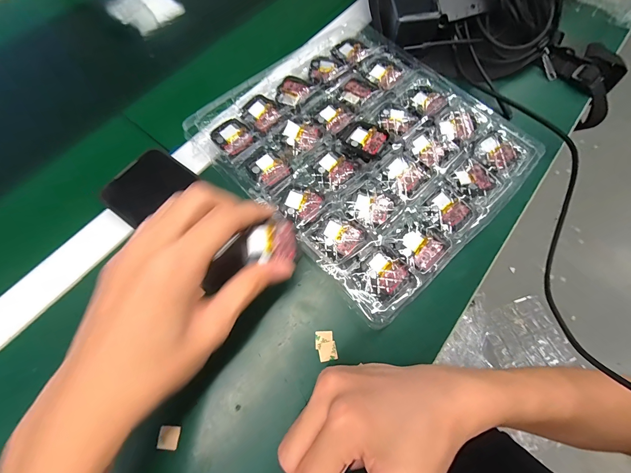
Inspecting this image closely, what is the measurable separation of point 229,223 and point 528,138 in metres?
0.322

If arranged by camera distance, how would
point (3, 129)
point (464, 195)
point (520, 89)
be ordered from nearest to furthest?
point (464, 195), point (520, 89), point (3, 129)

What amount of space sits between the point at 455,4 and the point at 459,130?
6.35 inches

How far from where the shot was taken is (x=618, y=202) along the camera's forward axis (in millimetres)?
1097

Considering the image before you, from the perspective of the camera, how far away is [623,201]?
109.0 cm

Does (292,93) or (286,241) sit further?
(292,93)

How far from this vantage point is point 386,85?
0.342 m

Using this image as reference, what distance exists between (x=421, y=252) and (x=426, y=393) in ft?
0.409

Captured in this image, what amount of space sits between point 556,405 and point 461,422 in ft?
0.315

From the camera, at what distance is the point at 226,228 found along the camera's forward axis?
0.178 meters

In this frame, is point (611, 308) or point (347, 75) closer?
point (347, 75)

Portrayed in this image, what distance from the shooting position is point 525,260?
1.005 m

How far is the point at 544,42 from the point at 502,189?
236 mm

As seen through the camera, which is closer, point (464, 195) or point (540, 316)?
point (464, 195)

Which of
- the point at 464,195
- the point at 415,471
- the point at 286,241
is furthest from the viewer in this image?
the point at 464,195

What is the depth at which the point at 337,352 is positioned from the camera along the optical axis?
0.252 meters

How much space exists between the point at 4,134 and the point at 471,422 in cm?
115.5

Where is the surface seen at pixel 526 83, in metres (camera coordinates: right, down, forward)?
(0.291, -0.211, 0.394)

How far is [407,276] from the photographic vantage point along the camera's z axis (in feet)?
0.831

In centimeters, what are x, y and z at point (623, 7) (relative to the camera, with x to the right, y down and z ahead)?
(43.6, -32.4, 40.3)

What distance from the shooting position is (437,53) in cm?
38.2

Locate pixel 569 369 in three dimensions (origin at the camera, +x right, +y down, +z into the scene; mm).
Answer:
(246, 128, 276)

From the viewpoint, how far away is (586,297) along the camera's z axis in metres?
0.969
